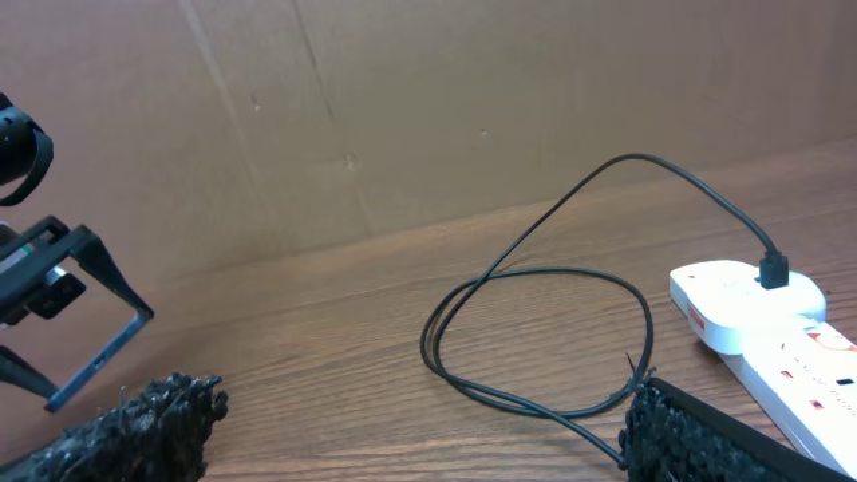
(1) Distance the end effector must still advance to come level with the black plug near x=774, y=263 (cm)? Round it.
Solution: 16 centimeters more.
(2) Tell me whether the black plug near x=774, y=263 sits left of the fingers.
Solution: no
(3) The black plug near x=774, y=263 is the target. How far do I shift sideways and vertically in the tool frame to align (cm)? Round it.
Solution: Move the gripper 21 centimeters to the right and 5 centimeters down.
